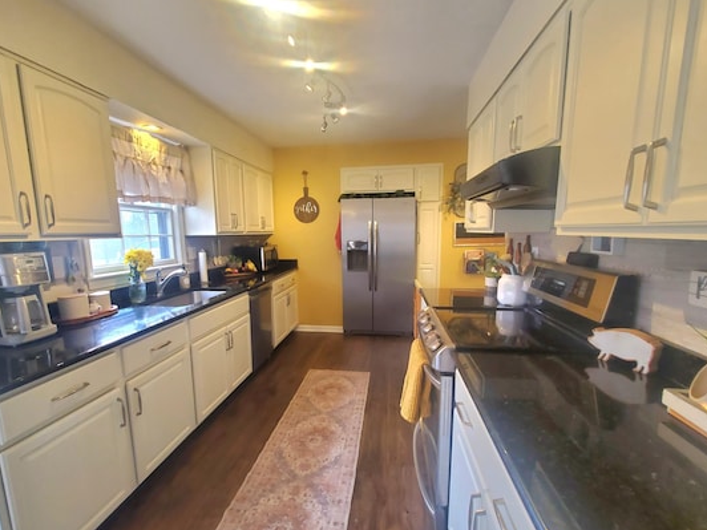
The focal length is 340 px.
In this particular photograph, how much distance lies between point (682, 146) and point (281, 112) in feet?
9.46

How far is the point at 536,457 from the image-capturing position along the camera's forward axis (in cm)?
72

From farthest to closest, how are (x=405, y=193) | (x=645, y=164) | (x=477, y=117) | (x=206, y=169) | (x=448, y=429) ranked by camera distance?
(x=405, y=193) > (x=206, y=169) > (x=477, y=117) > (x=448, y=429) > (x=645, y=164)

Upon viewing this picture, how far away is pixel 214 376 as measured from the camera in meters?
2.29

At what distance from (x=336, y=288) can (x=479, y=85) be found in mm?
2825

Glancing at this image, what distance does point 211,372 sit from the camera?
2259 mm

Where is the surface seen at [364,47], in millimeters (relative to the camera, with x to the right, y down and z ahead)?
(55, -1257, 2066)

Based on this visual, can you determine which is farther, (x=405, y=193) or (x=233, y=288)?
(x=405, y=193)

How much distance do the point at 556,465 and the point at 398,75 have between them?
245cm

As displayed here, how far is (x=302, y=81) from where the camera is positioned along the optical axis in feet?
8.09

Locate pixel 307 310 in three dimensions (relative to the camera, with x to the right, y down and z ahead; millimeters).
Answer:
(-643, 635, 4571)

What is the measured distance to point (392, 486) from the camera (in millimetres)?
1748

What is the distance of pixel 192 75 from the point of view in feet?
7.51

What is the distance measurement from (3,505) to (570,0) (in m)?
2.52

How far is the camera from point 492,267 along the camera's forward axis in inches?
97.7

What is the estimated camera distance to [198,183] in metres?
2.92

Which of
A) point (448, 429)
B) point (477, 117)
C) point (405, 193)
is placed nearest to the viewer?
point (448, 429)

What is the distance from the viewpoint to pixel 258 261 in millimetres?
3853

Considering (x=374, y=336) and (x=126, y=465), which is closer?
(x=126, y=465)

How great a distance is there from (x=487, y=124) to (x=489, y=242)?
2.25 meters

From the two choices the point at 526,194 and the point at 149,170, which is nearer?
the point at 526,194

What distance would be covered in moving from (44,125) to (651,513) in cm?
232

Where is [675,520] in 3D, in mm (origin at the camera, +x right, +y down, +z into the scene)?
(530, 424, 567)
